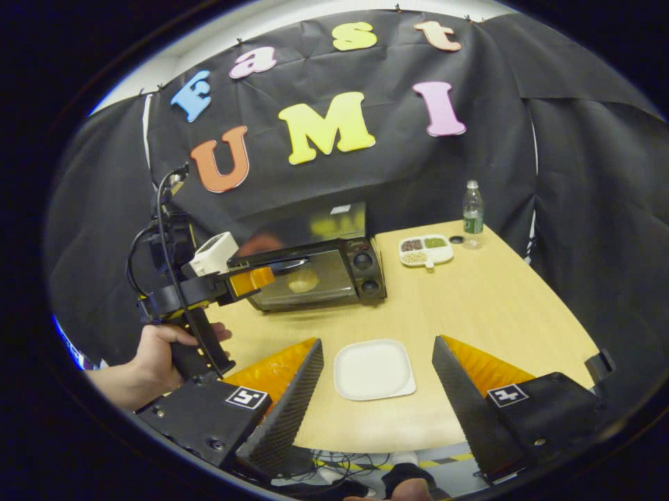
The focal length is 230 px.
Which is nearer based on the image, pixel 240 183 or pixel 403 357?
pixel 403 357

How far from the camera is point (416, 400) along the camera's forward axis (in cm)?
25.7

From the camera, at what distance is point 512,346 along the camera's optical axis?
0.266m

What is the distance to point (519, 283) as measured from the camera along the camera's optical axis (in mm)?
383

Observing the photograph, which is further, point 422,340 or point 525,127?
point 525,127

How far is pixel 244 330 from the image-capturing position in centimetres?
52.9

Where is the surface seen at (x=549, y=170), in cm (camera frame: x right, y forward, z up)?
(86.1, 53.1, 40.0)

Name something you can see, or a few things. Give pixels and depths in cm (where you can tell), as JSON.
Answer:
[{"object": "oven door", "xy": [296, 278], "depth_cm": 50.5}, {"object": "water bottle", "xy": [472, 209]}, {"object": "divided snack tray", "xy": [425, 250], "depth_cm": 60.9}, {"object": "white plate", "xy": [374, 369], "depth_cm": 34.1}]

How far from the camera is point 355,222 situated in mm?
485

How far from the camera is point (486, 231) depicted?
2.039ft

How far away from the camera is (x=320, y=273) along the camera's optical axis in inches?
19.05

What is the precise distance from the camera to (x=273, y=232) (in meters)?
0.583

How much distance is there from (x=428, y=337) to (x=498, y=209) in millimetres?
809

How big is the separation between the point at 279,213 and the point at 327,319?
0.629 m

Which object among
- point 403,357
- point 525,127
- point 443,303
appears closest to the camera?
point 403,357

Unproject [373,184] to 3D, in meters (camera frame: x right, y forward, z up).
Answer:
(0.152, 0.860, 0.308)

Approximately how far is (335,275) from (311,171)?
585 mm

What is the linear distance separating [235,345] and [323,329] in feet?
0.813
